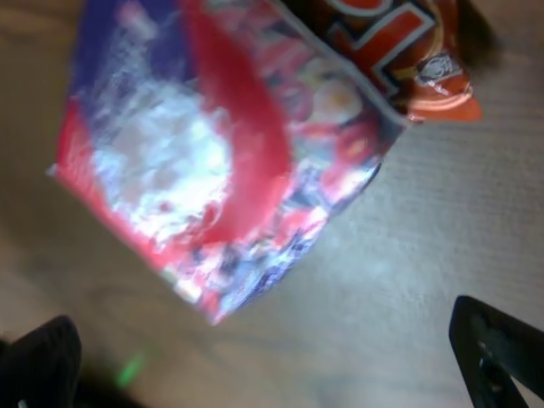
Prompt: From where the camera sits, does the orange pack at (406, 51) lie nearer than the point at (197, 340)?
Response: yes

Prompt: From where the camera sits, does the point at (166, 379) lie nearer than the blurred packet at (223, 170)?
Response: no

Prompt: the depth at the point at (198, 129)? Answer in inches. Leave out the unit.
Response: 4.7

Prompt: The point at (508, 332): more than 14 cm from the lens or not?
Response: no

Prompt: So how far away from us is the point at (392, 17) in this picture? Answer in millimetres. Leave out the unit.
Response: 122

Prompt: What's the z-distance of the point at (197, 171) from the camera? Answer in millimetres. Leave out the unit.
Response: 129

